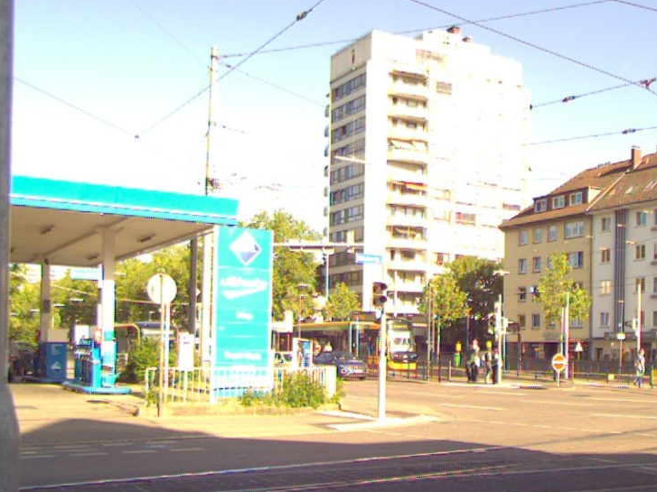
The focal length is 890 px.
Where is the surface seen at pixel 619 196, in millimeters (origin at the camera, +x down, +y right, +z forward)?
(-4093, 25507, 77770)

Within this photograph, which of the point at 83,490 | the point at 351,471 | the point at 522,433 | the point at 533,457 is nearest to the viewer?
the point at 83,490

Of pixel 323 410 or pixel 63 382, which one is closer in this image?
pixel 323 410

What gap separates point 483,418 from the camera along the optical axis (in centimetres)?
1755

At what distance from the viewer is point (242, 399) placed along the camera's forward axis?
18.6 metres

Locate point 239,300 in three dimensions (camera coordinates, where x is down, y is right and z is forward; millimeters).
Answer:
(1197, -1984, 19955)

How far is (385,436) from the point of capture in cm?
1383

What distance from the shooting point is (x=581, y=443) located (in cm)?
1232

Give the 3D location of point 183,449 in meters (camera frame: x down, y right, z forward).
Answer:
(2.61, -1.93, 11.75)

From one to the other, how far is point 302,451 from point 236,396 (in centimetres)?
768

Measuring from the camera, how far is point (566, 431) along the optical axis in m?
14.4

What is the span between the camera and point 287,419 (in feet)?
55.9

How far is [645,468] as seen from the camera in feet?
32.1

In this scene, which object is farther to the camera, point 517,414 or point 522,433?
point 517,414

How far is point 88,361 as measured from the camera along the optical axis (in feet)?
83.0

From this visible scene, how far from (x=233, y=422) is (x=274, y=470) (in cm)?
674

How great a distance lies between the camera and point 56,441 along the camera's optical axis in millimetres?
12974

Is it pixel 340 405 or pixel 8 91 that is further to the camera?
pixel 340 405

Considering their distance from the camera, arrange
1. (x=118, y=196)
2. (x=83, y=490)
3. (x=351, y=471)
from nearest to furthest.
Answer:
(x=83, y=490)
(x=351, y=471)
(x=118, y=196)

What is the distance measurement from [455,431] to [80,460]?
661 cm

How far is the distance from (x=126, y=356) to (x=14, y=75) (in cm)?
3495

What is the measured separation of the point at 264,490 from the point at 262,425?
796cm

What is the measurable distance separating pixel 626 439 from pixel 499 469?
4.49 meters
